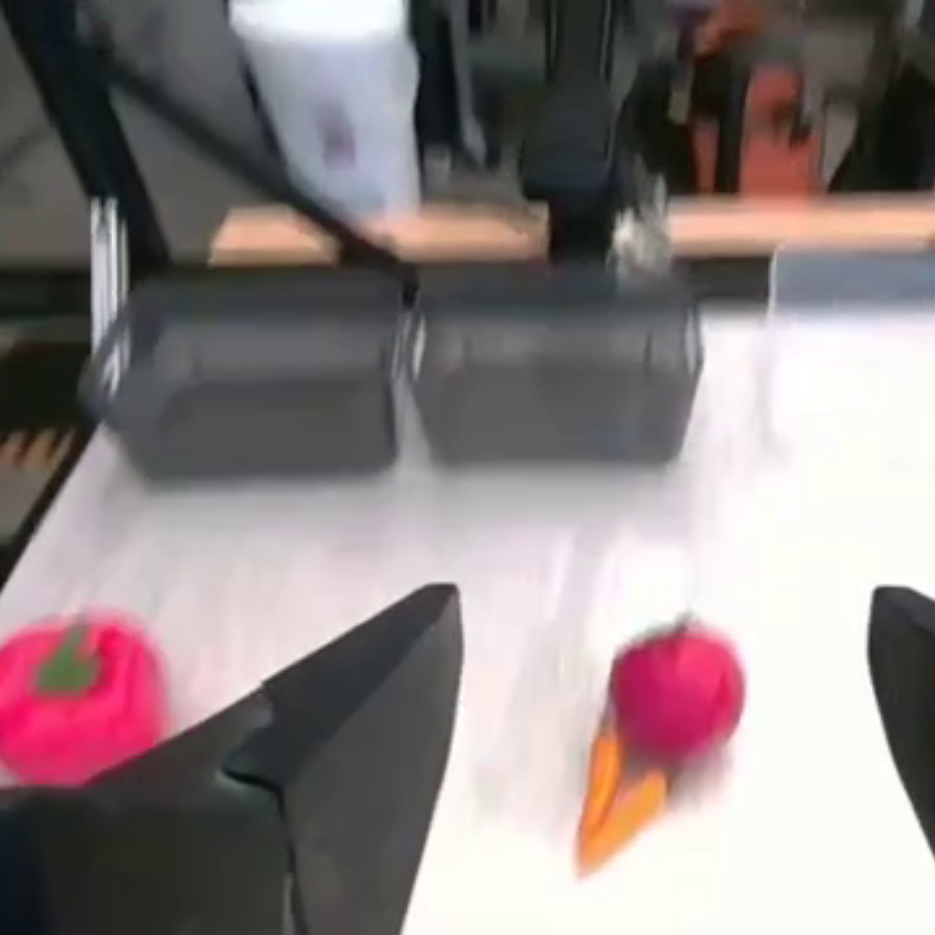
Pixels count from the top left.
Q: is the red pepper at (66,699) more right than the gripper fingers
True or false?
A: False
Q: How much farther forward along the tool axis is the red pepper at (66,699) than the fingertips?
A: 0.218 meters
